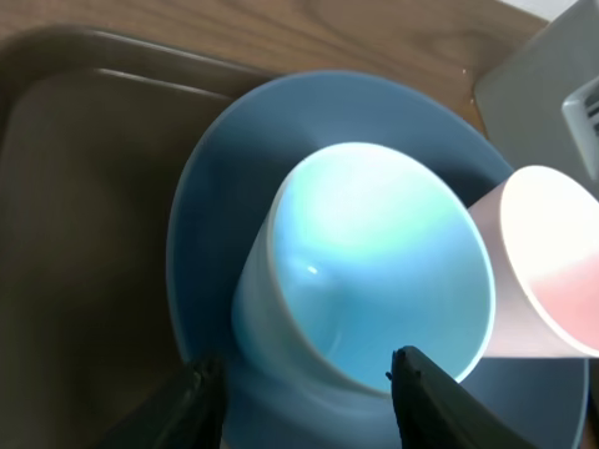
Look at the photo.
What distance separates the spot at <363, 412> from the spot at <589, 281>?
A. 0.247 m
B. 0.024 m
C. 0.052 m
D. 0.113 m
D.
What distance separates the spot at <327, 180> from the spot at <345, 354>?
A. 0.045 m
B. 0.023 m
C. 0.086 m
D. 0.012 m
C.
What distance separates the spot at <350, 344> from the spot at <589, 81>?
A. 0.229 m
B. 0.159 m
A.
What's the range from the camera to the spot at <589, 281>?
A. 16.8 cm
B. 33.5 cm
A.
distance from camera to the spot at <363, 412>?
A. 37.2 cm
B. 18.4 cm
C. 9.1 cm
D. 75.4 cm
B.
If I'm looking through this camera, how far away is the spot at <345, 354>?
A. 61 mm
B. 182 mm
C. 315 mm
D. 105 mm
B.
